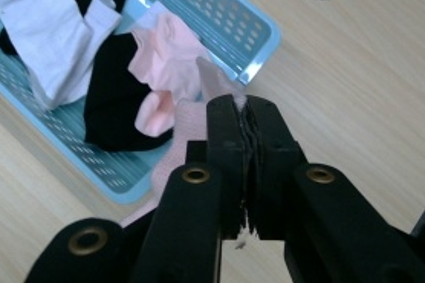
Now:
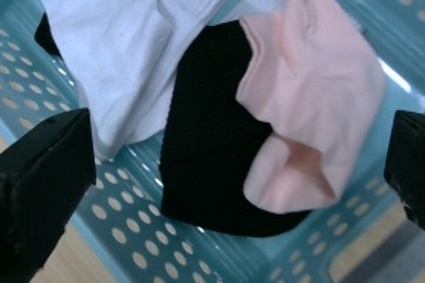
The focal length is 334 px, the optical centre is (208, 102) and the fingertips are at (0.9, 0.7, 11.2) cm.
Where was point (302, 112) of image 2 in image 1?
[164, 76]
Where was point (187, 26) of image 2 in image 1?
[100, 32]
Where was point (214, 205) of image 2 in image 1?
[116, 134]
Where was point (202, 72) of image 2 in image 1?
[109, 58]
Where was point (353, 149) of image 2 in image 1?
[191, 93]
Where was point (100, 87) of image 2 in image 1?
[45, 68]
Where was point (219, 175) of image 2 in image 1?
[119, 115]
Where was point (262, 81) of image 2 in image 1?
[143, 62]
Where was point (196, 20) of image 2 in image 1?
[105, 29]
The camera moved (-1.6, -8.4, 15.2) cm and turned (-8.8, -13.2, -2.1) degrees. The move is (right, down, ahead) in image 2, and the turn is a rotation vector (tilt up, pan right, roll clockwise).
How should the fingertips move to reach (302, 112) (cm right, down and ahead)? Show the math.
In image 1: (164, 76)
Lens distortion: small
Corrected for the turn = (164, 76) rotated by (8.8, 13.2, 2.1) degrees = (243, 23)
Parallax in y = 23 - 112 = -89 px
Pixels from centre = 23 - 102 = -79 px
Depth = (focal length × move down - pixels from centre × move ahead) / parallax = (334 × (-8.4) - (-79) × 15.2) / (-89) = (-2805.6 - (-1200.8)) / (-89) = -1604.8 / (-89) = 18.0 cm
Right of the camera = (x - centre x) × depth / focal length = (302 - 208) × 18.0 / 334 = 5.1 cm
Down from the camera = (y - centre y) × depth / focal length = (112 - 102) × 18.0 / 334 = 0.5 cm
From the fingertips = (right, down, depth) - fingertips = (5.1, 0.5, 18.0) - (0.9, 0.7, 11.2) = (4.2, -0.2, 6.8) cm
Would closing now pinch that exact spot? no
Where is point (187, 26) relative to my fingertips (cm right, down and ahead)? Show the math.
In image 1: (100, 32)
Lens distortion: small
Corrected for the turn = (100, 32) rotated by (8.8, 13.2, 2.1) degrees = (181, -22)
Parallax in y = -22 - 26 = -48 px
Pixels from centre = -22 - 102 = -124 px
Depth = (focal length × move down - pixels from centre × move ahead) / parallax = (334 × (-8.4) - (-124) × 15.2) / (-48) = (-2805.6 - (-1884.8)) / (-48) = -920.8 / (-48) = 19.2 cm
Right of the camera = (x - centre x) × depth / focal length = (187 - 208) × 19.2 / 334 = -1.2 cm
Down from the camera = (y - centre y) × depth / focal length = (26 - 102) × 19.2 / 334 = -4.4 cm
From the fingertips = (right, down, depth) - fingertips = (-1.2, -4.4, 19.2) - (0.9, 0.7, 11.2) = (-2.1, -5.1, 8.0) cm
Would closing now pinch that exact spot? no
